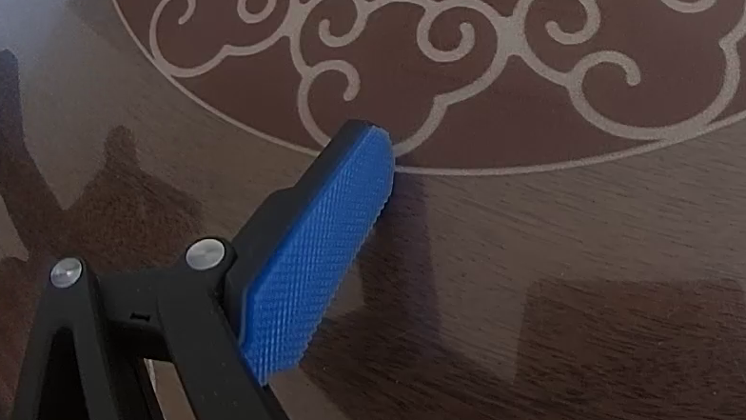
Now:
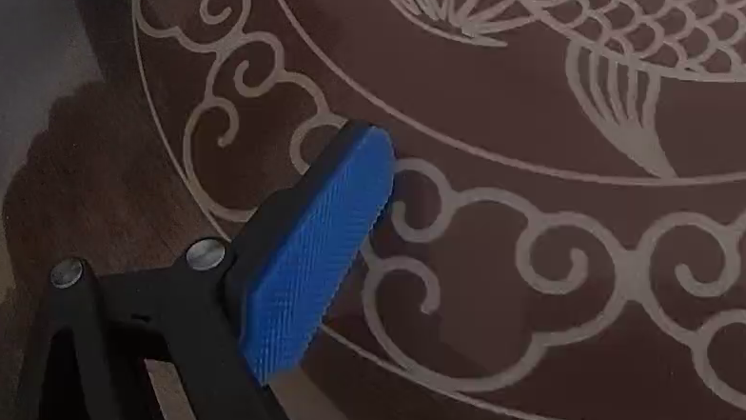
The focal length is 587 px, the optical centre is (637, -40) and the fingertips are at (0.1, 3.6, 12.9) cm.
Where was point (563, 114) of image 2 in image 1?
out of view
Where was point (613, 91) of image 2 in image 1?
out of view
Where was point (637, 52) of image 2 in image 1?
out of view
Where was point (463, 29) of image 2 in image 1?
out of view
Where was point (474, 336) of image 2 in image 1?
[387, 111]
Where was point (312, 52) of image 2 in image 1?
out of view
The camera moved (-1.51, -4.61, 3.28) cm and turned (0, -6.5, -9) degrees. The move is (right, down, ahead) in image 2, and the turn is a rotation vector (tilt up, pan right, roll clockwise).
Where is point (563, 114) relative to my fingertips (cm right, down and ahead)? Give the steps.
In image 1: out of view, so can't triangulate
Depth by eye: about 11.9 cm
Right of the camera = (x - centre x) * depth / focal length = (563 - 637) * 11.9 / 587 = -1.5 cm
Down from the camera = (y - centre y) * depth / focal length = (114 - (-40)) * 11.9 / 587 = 3.1 cm
From the fingertips = (right, down, depth) - fingertips = (-1.5, 3.1, 11.9) - (0.1, 3.6, 12.9) = (-1.6, -0.5, -1.0) cm
Between the fingers? yes
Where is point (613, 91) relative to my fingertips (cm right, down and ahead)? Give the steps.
In image 1: out of view, so can't triangulate
Depth by eye: about 12.3 cm
Right of the camera = (x - centre x) * depth / focal length = (613 - 637) * 12.3 / 587 = -0.5 cm
Down from the camera = (y - centre y) * depth / focal length = (91 - (-40)) * 12.3 / 587 = 2.7 cm
From the fingertips = (right, down, depth) - fingertips = (-0.5, 2.7, 12.3) - (0.1, 3.6, 12.9) = (-0.6, -0.9, -0.6) cm
Between the fingers? yes
